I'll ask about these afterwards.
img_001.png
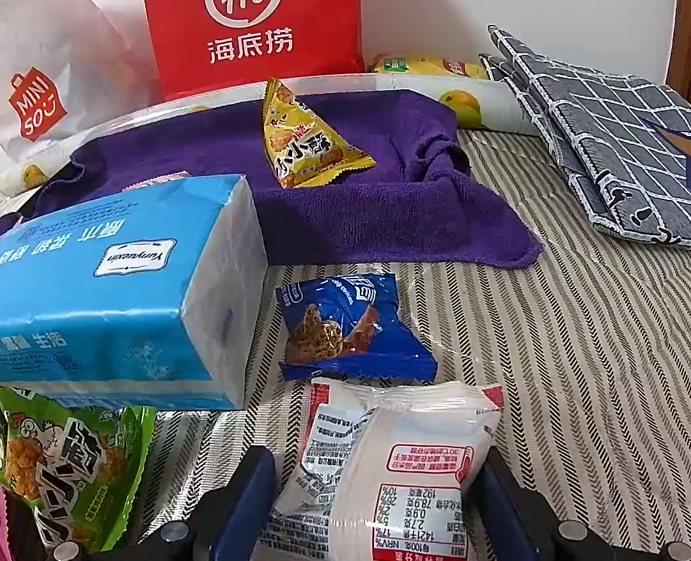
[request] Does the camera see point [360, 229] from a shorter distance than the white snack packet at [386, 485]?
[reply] No
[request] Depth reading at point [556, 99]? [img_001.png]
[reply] 25.2 centimeters
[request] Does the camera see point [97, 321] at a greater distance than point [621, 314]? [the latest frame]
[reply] No
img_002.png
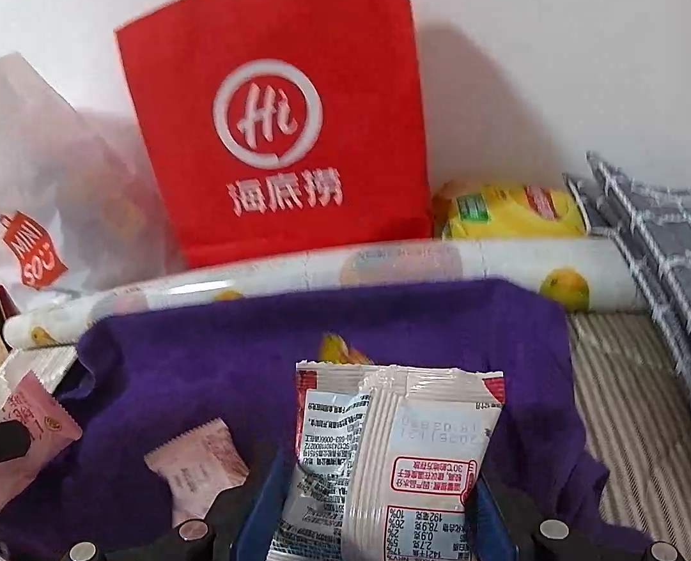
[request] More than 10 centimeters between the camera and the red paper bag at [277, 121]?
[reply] Yes
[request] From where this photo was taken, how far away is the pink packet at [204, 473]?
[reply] 17.2 centimeters
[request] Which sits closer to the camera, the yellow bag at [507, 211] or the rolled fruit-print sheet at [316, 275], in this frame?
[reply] The rolled fruit-print sheet
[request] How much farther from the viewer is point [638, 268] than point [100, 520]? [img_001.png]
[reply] 9.7 centimeters
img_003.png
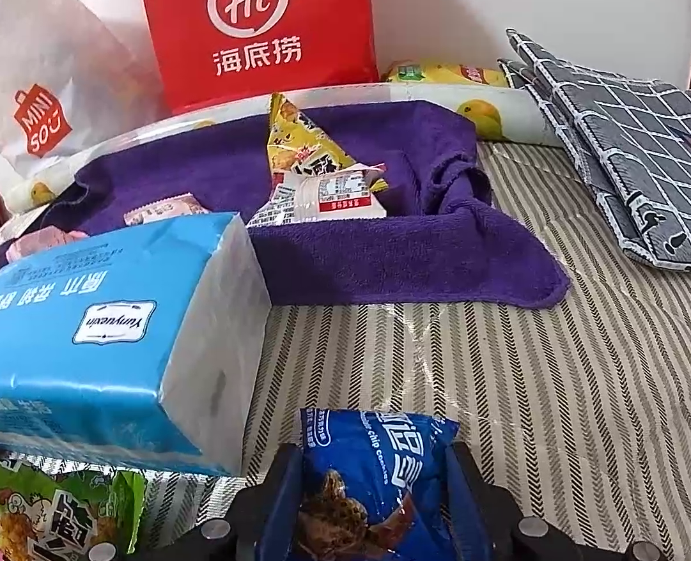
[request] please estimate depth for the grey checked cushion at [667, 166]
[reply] 22.5 centimeters
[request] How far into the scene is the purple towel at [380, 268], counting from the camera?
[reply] 16.9 centimeters
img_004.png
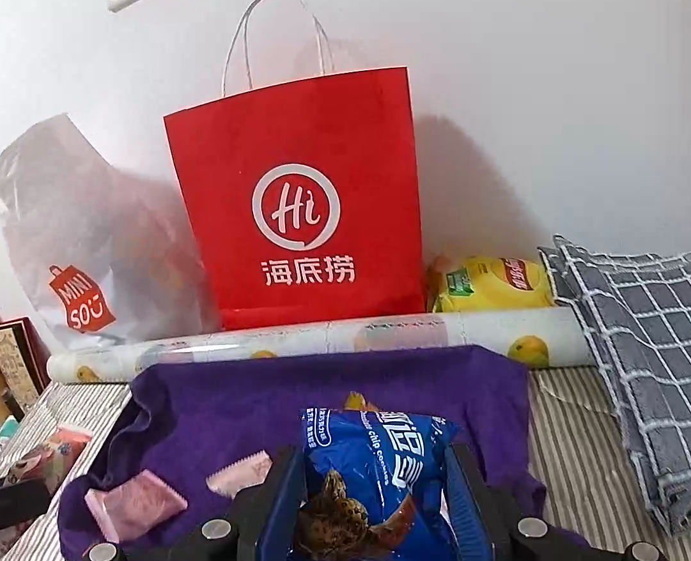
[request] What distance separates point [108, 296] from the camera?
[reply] 38.4 centimeters
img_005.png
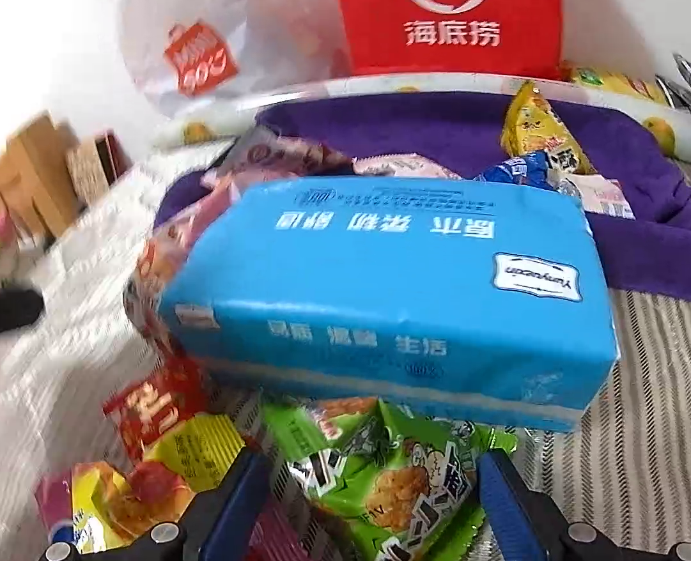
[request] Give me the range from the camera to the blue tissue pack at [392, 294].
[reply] 11.3 centimeters
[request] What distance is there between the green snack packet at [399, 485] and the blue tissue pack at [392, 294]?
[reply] 5.4 centimeters
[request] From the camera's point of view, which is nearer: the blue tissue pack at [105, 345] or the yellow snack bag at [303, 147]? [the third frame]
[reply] The blue tissue pack
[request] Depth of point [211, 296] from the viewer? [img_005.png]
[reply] 12.9 centimeters
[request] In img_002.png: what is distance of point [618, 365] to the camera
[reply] 21.6 centimeters
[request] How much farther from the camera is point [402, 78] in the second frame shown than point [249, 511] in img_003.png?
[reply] 16.5 centimeters
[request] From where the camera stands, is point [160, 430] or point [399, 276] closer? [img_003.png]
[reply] Point [160, 430]
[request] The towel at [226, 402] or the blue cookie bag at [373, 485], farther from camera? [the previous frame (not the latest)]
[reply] The towel
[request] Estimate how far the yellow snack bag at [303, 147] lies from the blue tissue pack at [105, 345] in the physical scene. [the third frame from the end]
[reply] 17.5 centimeters
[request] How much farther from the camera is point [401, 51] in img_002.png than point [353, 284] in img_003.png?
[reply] 5.6 centimeters
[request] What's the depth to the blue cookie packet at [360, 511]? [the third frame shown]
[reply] 9.2 centimeters
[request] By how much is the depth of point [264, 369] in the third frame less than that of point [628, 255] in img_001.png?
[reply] 4.1 centimeters
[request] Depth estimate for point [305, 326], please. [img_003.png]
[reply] 17.2 centimeters
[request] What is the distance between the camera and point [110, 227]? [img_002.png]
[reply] 32.7 centimeters
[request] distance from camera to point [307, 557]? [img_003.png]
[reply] 8.6 centimeters
